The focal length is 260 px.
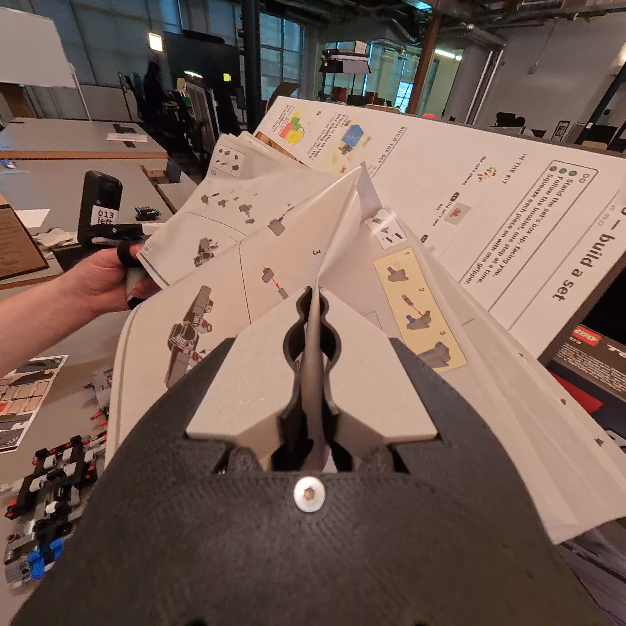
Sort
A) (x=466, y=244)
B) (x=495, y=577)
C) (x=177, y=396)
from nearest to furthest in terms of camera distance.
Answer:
(x=495, y=577)
(x=177, y=396)
(x=466, y=244)

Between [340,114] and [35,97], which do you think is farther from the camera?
[35,97]

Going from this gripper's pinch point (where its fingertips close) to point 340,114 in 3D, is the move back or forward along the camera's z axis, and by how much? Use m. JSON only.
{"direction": "forward", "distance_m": 0.165}

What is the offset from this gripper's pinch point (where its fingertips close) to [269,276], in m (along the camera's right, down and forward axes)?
(-0.031, -0.011, 0.032)

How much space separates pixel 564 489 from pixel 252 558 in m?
0.21

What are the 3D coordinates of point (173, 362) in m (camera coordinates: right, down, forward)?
(-0.093, 0.033, 0.176)

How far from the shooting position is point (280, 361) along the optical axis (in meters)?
0.08

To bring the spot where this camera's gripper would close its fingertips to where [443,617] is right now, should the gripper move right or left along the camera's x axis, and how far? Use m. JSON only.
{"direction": "right", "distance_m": 0.018}

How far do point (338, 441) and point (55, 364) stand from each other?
557 mm

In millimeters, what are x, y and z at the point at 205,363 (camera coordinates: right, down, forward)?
(-34, 16, 84)

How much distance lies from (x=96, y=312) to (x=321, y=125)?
0.41m

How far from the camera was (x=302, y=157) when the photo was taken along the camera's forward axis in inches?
12.91

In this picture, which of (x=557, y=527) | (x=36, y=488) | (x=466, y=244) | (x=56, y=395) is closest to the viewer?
(x=557, y=527)

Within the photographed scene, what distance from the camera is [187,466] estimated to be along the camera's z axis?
0.187 ft

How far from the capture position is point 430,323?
0.676 feet

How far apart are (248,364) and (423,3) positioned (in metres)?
7.11

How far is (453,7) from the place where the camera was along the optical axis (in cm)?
471.2

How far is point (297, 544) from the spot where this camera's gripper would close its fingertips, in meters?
0.12

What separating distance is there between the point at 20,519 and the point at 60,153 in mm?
1747

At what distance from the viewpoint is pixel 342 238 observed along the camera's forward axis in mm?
176

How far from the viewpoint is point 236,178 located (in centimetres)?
33.3

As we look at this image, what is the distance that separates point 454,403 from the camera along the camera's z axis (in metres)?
0.07

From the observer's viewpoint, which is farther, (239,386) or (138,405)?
(138,405)

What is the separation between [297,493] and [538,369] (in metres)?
0.20

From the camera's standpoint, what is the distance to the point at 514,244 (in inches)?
7.97

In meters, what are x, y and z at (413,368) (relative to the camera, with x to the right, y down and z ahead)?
(0.031, 0.018, 0.082)

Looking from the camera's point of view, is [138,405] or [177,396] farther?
[138,405]
